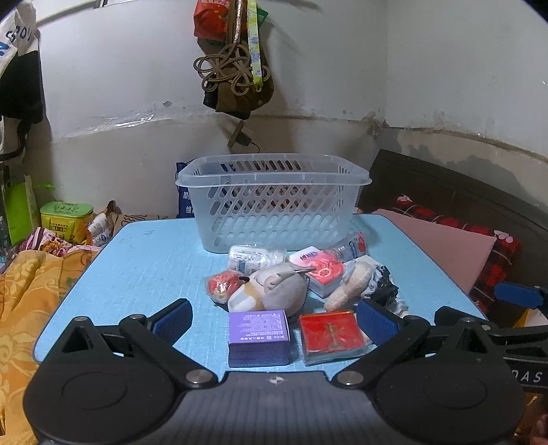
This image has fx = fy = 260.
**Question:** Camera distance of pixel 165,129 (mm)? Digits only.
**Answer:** 978

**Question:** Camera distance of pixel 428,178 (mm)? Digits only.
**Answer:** 1009

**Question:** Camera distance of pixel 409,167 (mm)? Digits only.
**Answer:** 1123

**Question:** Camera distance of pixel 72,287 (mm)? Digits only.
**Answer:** 289

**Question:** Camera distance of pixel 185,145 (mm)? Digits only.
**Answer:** 1041

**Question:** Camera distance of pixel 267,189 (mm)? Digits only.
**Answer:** 330

